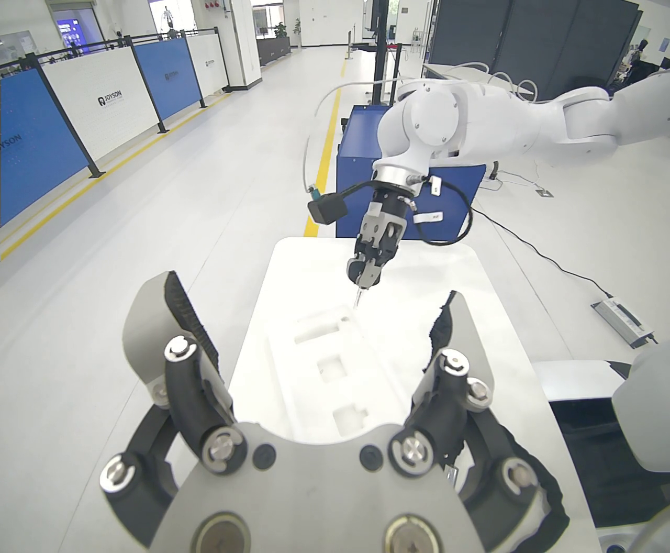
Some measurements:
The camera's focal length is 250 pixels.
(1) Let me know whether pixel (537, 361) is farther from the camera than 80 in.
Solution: No.
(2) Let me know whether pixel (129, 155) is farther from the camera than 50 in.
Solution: Yes.
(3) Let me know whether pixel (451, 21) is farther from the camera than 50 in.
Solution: Yes.
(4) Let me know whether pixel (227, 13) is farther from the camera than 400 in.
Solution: No.
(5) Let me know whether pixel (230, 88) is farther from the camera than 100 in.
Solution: Yes.
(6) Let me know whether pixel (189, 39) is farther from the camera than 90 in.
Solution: Yes.
